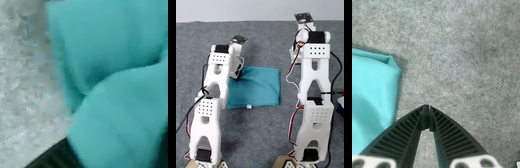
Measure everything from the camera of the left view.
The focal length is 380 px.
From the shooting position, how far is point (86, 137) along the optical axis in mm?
112

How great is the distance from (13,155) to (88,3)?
6.3 cm

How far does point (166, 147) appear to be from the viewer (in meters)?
0.111

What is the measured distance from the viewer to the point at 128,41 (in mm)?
109

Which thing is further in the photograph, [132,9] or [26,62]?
[26,62]

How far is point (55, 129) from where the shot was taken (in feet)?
0.441

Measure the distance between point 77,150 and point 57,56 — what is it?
30 millimetres

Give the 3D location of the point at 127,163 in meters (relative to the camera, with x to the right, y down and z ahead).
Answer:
(0.013, 0.023, 0.112)

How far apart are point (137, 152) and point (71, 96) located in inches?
1.13

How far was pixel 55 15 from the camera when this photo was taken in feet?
0.372

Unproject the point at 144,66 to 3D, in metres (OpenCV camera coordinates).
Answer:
(0.018, -0.005, 0.112)

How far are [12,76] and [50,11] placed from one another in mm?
27

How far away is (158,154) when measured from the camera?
112mm

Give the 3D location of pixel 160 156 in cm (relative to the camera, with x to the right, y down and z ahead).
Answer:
(2.2, 2.2, 11.1)

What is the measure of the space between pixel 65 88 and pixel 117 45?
2.5 cm

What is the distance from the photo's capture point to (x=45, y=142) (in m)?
0.137

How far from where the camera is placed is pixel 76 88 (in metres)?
0.120

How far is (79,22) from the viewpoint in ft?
0.360
